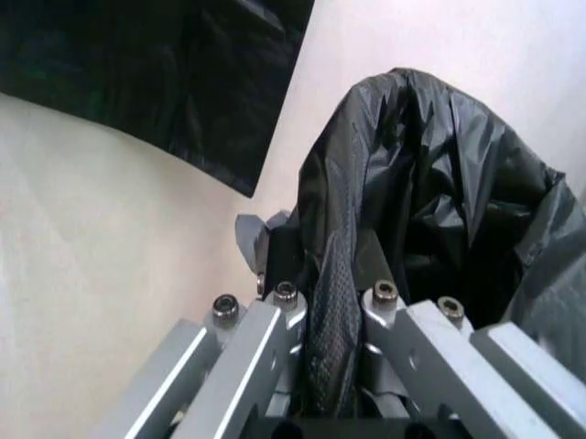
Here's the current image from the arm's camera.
**Question:** Quick one: depth of the spot at (513, 79)? Tell me briefly.
**Answer:** It's roughly 508mm from the lens.

**Question:** Quick one: depth of the spot at (49, 116)? Tell me briefly.
**Answer:** It's roughly 241mm from the lens.

**Question:** Quick one: depth of the spot at (21, 272)? Tell me briefly.
**Answer:** It's roughly 269mm from the lens.

**Question:** Quick one: depth of the spot at (59, 347)? Tell me briefly.
**Answer:** It's roughly 313mm from the lens.

